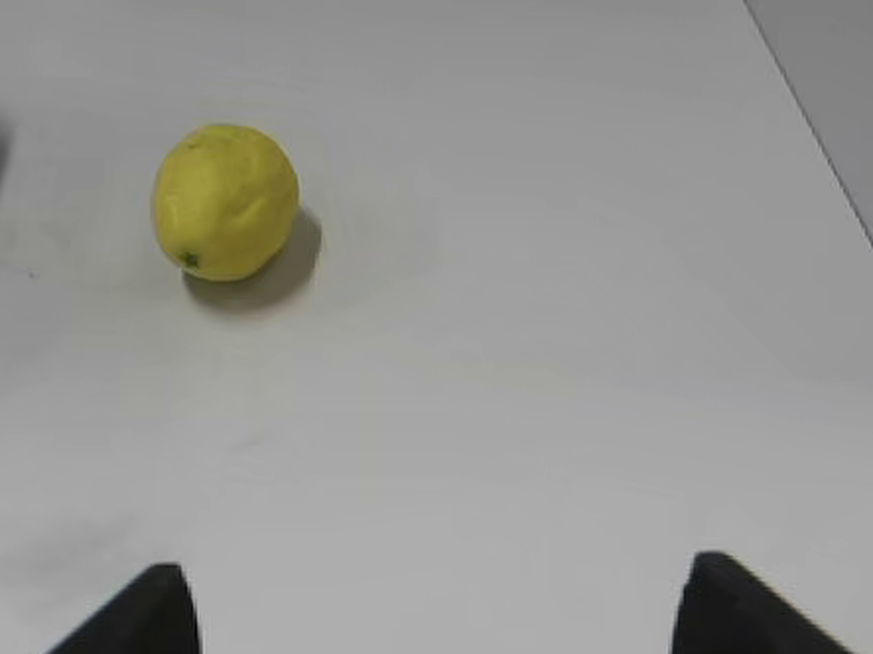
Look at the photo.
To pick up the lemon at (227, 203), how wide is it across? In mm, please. Close to 62 mm.
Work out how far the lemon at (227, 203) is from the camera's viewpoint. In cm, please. Close to 39.1 cm.
